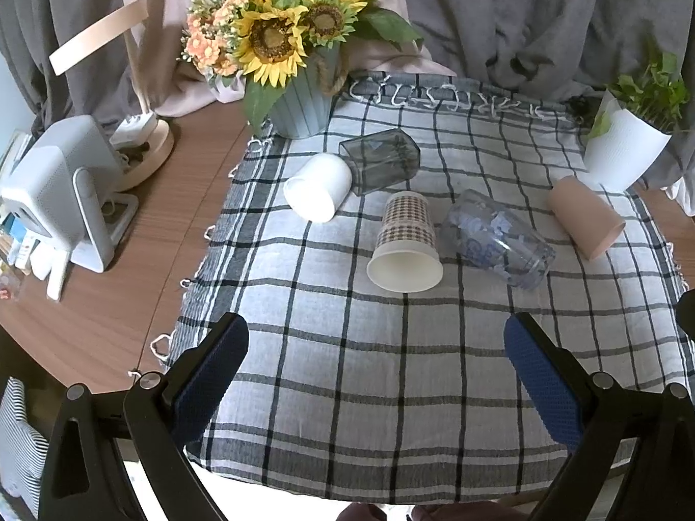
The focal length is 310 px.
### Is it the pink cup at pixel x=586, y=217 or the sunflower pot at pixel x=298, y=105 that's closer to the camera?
the pink cup

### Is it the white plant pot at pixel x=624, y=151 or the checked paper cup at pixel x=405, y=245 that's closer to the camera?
the checked paper cup

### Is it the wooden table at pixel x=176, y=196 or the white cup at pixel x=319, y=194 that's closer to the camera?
the white cup

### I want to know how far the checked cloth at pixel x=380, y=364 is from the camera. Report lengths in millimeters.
285 millimeters

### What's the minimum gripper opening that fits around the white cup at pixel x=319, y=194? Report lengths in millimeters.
87 millimeters

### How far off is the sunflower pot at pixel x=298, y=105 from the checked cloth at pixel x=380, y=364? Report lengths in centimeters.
36.7 centimeters

